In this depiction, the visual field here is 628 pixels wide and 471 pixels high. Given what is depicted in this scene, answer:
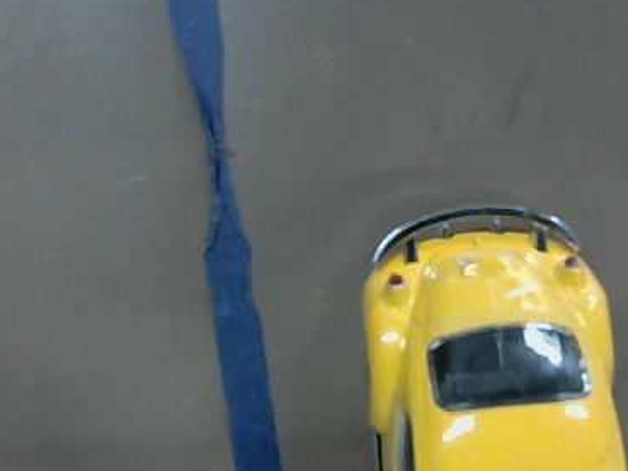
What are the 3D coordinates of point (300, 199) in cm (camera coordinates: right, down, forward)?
(-0.3, -0.8, 17.0)

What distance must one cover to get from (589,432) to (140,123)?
109mm

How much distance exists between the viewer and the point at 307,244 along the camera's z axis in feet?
0.558

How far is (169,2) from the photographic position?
0.555 feet

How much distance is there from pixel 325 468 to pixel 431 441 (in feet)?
0.154

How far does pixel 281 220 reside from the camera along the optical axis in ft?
0.558

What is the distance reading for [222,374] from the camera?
0.564 feet

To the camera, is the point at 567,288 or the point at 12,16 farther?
the point at 12,16

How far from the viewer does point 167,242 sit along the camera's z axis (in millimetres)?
171

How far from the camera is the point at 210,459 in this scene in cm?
17.3

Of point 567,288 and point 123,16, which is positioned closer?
point 567,288

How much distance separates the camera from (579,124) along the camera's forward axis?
166mm

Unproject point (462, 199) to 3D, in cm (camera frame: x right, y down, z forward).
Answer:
(3.2, -0.8, 16.8)

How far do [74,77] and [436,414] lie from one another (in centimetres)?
10.3

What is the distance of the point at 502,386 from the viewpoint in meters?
0.132

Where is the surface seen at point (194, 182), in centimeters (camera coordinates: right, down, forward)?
(-2.5, -1.1, 17.0)

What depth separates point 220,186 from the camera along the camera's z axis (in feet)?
0.559

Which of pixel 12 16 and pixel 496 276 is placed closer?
pixel 496 276

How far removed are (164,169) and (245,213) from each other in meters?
0.019

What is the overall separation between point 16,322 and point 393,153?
3.50 inches

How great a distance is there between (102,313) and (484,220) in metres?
0.085
